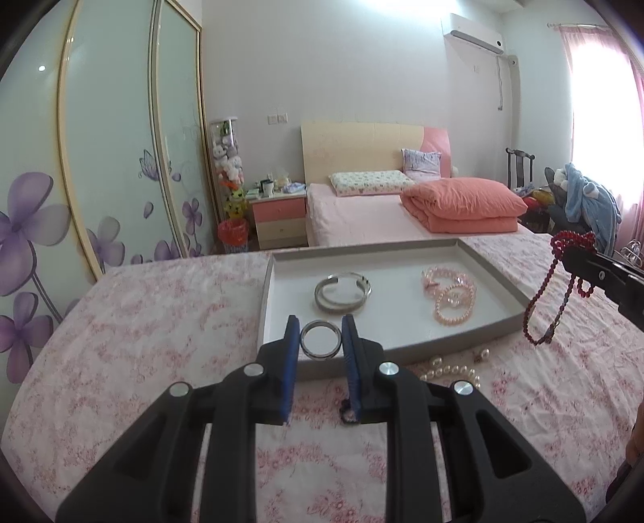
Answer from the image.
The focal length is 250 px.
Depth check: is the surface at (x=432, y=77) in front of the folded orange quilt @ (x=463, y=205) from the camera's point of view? nope
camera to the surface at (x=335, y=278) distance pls 34 cm
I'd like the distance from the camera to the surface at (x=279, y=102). 186 cm
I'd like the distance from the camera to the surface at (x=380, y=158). 213 cm
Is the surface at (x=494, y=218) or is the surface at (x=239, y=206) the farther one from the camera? the surface at (x=239, y=206)
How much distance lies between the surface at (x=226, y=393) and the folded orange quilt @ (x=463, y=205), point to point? 136 cm
